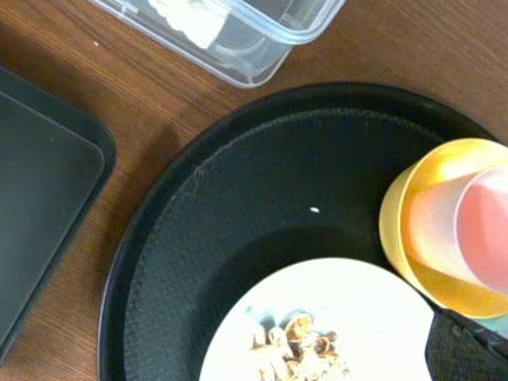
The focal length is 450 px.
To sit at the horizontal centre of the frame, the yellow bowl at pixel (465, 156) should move left.
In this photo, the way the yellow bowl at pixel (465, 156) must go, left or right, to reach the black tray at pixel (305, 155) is left.
